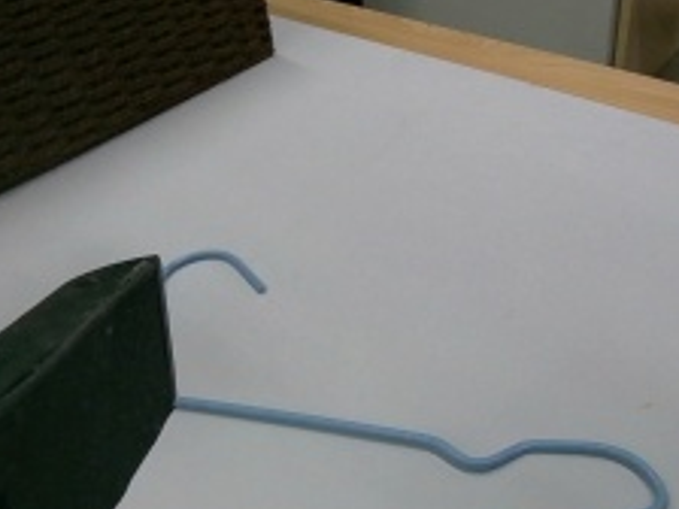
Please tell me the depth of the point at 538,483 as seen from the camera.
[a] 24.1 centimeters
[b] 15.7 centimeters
[a]
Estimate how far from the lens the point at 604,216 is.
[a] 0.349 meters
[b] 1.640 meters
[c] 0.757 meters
[a]
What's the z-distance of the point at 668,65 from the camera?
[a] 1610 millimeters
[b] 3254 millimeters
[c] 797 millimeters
[a]
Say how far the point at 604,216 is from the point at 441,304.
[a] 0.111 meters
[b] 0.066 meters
[a]
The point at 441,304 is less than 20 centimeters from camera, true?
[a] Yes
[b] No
[b]
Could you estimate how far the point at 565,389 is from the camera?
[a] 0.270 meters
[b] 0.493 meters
[a]
